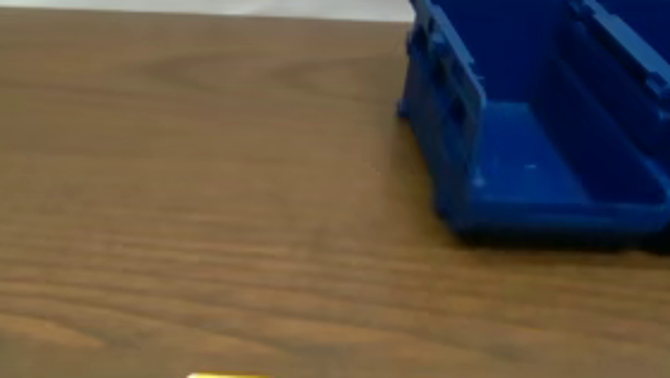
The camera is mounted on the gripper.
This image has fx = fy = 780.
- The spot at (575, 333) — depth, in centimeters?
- 36.2 centimeters
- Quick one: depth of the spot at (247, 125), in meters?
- 0.464 meters
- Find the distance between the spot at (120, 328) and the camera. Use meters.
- 0.318 meters
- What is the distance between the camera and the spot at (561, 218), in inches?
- 15.2 inches
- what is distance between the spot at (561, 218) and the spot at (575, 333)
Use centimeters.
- 5.3 centimeters
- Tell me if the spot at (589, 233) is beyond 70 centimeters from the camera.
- no
